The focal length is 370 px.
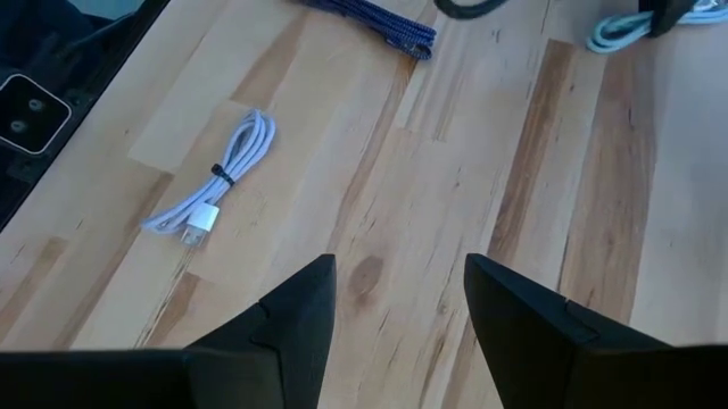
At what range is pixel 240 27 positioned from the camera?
0.308m

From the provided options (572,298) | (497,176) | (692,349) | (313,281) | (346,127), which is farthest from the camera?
(346,127)

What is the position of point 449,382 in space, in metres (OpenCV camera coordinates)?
(0.045, 0.101, 0.208)

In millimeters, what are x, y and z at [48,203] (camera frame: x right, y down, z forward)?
(-233, -1, 263)

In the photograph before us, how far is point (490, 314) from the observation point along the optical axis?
0.284ft

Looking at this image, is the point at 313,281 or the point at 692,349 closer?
the point at 692,349

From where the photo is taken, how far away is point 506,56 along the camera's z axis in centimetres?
28.1

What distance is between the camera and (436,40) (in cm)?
29.0

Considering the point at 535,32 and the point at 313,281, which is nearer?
the point at 313,281

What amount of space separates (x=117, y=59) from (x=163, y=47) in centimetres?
3.8

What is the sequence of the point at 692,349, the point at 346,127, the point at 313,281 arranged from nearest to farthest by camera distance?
the point at 692,349, the point at 313,281, the point at 346,127

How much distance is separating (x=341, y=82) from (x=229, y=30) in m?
0.114

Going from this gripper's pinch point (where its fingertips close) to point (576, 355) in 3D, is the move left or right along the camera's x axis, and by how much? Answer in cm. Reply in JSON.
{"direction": "right", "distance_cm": 2.2}

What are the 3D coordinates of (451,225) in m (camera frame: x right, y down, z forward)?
(0.052, 0.013, 0.239)

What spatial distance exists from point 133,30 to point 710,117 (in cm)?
45.3

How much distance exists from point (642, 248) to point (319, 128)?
226mm

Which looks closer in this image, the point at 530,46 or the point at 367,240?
the point at 367,240

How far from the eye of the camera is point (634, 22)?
27.1cm

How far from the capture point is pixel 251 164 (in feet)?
0.848

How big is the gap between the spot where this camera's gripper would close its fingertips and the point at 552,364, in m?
0.051

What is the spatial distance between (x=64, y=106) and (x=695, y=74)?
18.19 inches

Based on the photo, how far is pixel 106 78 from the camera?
0.296 meters

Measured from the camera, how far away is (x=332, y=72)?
28.6 cm

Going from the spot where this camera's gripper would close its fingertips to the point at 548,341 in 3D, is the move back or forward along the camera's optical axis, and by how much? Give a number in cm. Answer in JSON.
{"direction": "back", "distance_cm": 4.5}

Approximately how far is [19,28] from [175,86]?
105 millimetres

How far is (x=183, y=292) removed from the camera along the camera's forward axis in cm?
23.5

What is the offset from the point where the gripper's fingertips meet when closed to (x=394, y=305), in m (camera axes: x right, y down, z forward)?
(0.004, 0.042, 0.115)
